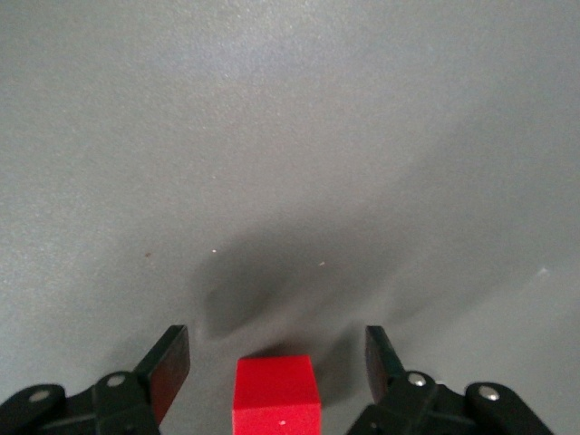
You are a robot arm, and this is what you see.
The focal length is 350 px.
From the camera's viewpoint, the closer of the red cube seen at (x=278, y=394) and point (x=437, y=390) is point (x=437, y=390).
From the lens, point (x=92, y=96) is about 13 centimeters away.
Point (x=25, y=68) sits 13 centimeters from the camera.
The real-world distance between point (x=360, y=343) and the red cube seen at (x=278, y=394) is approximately 5 centimeters.
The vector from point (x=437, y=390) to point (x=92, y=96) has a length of 16 centimeters.
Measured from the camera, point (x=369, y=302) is 16 centimeters away.
